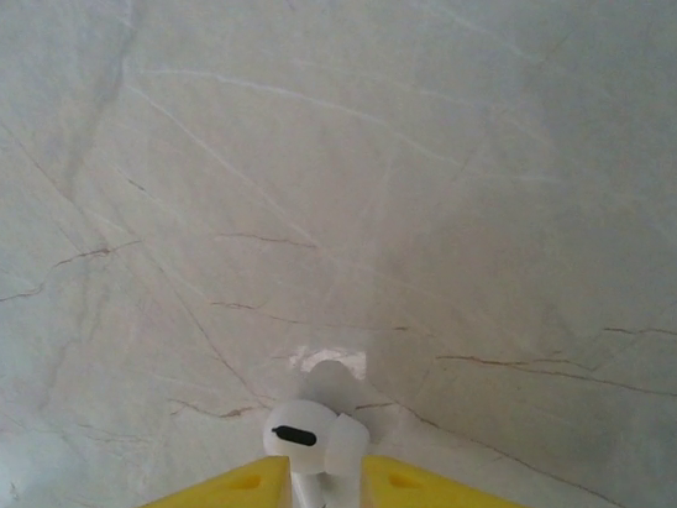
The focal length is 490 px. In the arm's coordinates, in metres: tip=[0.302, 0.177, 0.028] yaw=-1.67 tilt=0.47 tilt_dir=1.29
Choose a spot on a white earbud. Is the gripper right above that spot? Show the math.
White earbud: pixel (320, 441)
Going straight down, the gripper lands at: (350, 443)
Offset right in the picture ≈ -0.006 m
Offset up in the picture ≈ -0.001 m
Picture right, in the arm's axes = (cos(yaw), sin(yaw)) = (cos(-1.67), sin(-1.67)) = (-0.099, -0.995)
Picture up, in the arm's axes = (-sin(yaw), cos(yaw)) = (0.995, -0.099)
Move = offset right × picture right + offset up × picture up = -0.006 × (-0.099, -0.995) + (-0.001) × (0.995, -0.099) = (0.000, 0.006) m
Target = tip + move = (0.302, 0.177) + (0.000, 0.006) = (0.302, 0.183) m
Distance to move = √(0.000² + 0.006²) = 0.006 m
Lined up (within 0.02 m)? 0.006 < 0.02, so yes
